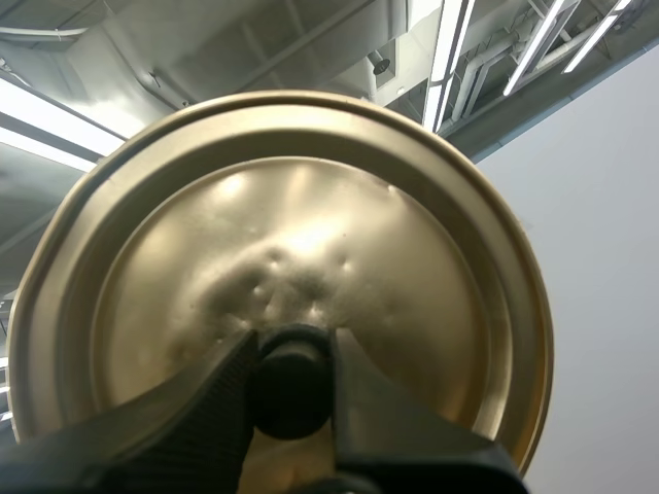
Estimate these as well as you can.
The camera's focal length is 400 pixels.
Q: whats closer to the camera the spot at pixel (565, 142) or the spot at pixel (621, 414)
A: spot at pixel (621, 414)
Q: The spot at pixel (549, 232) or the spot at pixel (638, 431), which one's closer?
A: spot at pixel (638, 431)
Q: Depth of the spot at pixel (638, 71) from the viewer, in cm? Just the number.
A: 56.5
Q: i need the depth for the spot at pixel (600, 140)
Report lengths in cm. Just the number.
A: 55.9
